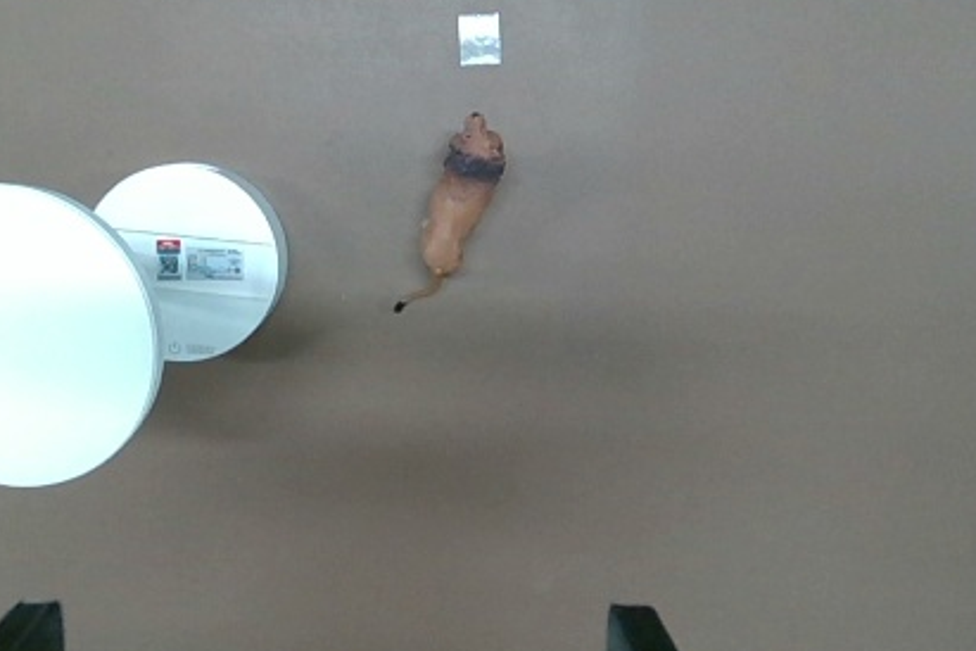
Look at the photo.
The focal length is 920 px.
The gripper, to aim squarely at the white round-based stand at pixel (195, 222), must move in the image up.
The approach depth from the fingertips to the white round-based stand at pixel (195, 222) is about 38.6 cm.
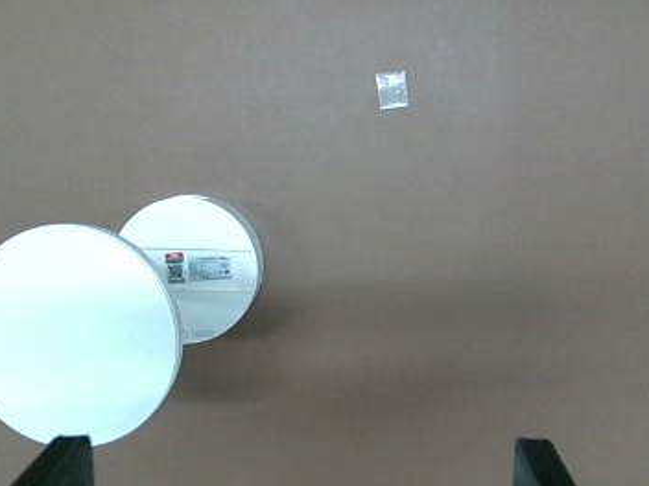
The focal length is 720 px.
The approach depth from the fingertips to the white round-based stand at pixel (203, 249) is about 40.5 cm.
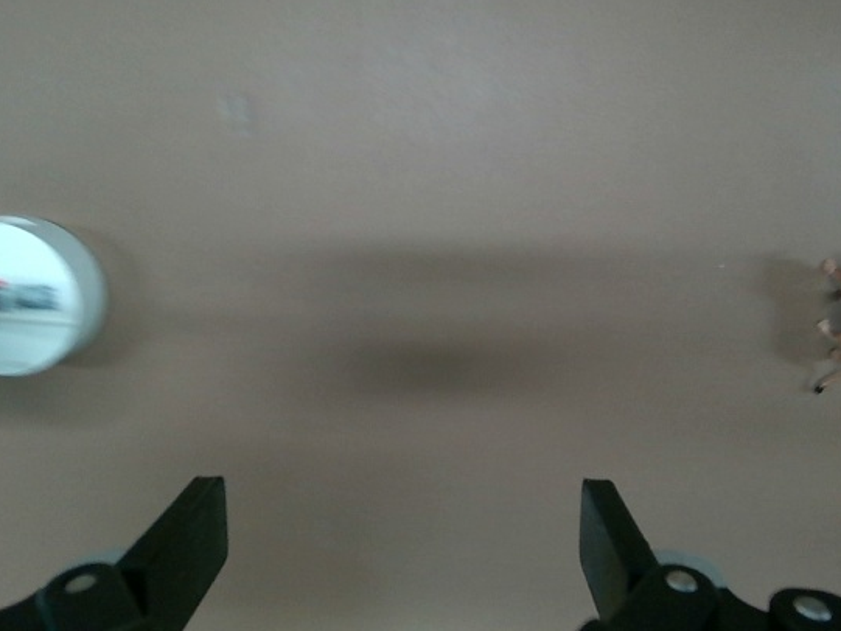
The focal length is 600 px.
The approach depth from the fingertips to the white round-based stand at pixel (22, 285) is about 28.9 cm.
